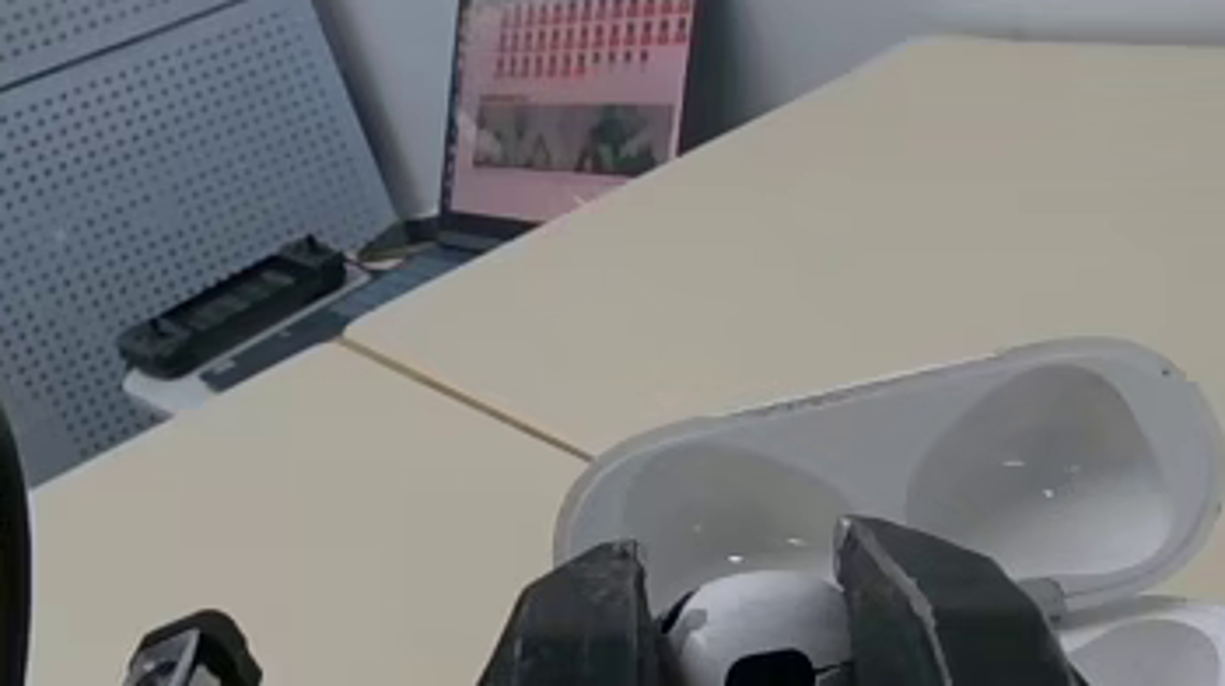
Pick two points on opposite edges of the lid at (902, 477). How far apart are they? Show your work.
Real span: about 5.3 cm
Opposite edges: (582, 477), (1223, 477)
Span in pixels = 1223 - 582 = 641 px
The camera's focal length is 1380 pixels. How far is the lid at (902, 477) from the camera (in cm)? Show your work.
Distance = focal length * real span / span in pixels = 1380 * 5.3 / 641 = 11.4 cm
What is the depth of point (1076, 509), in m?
0.117
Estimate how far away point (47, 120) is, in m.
1.164
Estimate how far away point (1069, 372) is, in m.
0.116
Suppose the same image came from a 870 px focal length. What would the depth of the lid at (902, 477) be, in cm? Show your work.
Distance = focal length * real span / span in pixels = 870 * 5.3 / 641 = 7.2 cm
